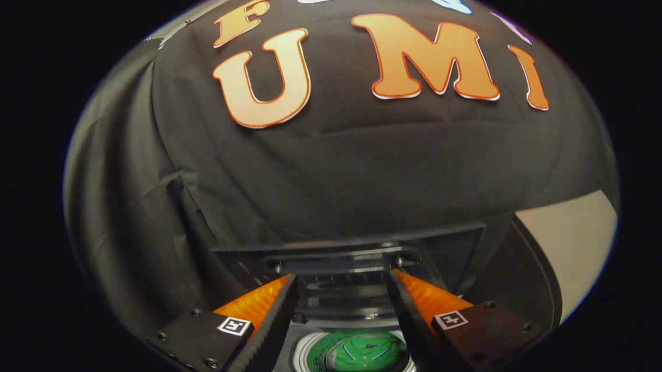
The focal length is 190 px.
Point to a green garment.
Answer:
[364,360]

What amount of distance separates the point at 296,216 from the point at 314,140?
0.33m

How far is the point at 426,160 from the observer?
0.49m

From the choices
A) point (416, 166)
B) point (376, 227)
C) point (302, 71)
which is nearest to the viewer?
point (302, 71)

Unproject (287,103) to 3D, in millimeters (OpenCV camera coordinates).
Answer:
(-126, -269, 480)

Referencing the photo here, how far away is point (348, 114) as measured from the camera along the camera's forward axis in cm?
47.3

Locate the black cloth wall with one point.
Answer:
(335, 175)

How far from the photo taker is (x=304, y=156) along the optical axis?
0.56 metres

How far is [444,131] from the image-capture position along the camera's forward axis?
17.16 inches

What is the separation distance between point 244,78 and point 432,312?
2.248ft

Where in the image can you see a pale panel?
(576, 245)

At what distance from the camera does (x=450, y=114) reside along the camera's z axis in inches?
15.95

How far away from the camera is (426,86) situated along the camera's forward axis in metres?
0.38

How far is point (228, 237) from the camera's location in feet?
2.27

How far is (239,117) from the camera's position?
0.52 metres

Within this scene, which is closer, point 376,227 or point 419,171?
point 419,171

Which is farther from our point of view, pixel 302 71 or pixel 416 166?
pixel 416 166

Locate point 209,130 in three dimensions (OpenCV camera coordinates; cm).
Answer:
(-45.7, -24.4, 56.9)

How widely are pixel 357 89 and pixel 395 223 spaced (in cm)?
49.8

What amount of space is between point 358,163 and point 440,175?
0.844 ft
